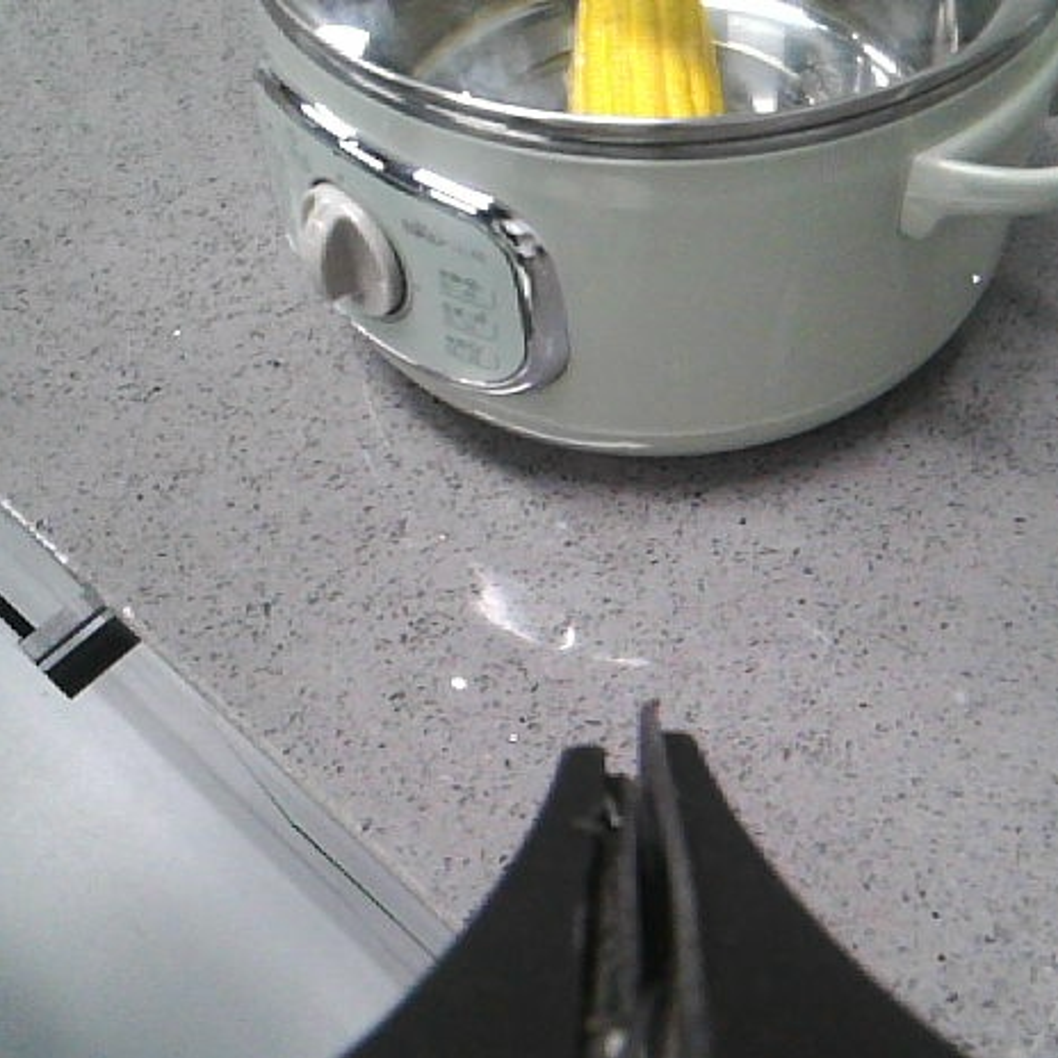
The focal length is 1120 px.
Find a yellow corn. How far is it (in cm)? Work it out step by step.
Pixel: (641, 58)
Edge pixels: (571, 60), (717, 60)
Apparent span = 717 - 571 = 146 px
Actual span ≈ 4.7 cm
Distance from the camera = focal length * actual span / apparent span = 1120 * 4.7 / 146 = 36.1 cm
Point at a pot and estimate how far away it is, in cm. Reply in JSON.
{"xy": [687, 297], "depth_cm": 29.4}
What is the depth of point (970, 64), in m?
0.271
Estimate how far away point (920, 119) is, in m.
0.269
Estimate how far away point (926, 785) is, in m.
0.313
